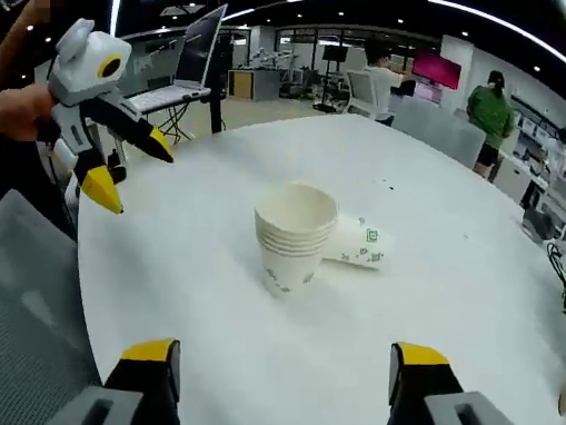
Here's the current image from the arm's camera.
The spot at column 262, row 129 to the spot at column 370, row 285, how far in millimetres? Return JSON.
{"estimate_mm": 617}
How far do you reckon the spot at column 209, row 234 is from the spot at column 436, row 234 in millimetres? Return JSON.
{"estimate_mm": 406}
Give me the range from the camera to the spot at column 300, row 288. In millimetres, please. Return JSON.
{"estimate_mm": 253}
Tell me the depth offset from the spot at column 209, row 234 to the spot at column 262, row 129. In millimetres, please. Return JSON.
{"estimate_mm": 406}
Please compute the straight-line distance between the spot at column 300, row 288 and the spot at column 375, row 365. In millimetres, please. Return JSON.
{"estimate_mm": 122}
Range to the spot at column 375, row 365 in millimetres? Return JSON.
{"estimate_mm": 194}
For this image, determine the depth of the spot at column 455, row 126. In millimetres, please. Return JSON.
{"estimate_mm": 781}
